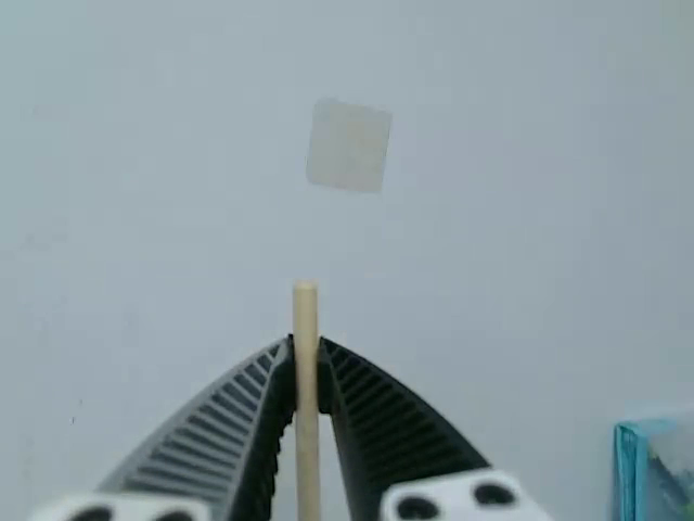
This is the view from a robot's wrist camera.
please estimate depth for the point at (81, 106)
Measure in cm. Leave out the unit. 29.6
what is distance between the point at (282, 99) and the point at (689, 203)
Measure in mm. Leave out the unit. 357
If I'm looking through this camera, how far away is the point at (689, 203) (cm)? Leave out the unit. 42.5
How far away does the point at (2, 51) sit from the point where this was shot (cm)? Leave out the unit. 27.8
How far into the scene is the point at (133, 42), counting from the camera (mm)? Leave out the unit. 297
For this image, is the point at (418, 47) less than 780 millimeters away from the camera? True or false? True
